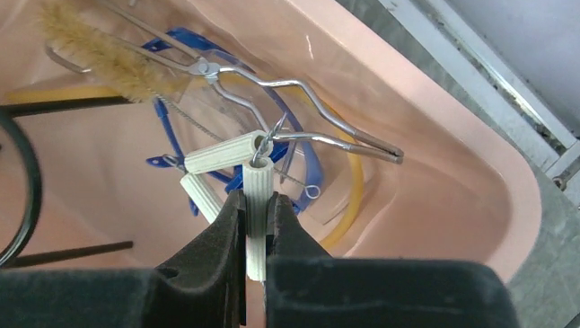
- measured depth of the spot at pixel 424,213: 7.7in
- lens-to-white triangle @ 227,155 distance: 5.7in
- 3D dist the spot at pixel 559,68 to the white triangle @ 227,155: 10.7in
- viewer distance to the spot at pixel 566,46: 10.5in
- the spot at pixel 127,155 camera depth: 10.9in
- farther target (the spot at pixel 251,211, the spot at pixel 17,251): the spot at pixel 17,251
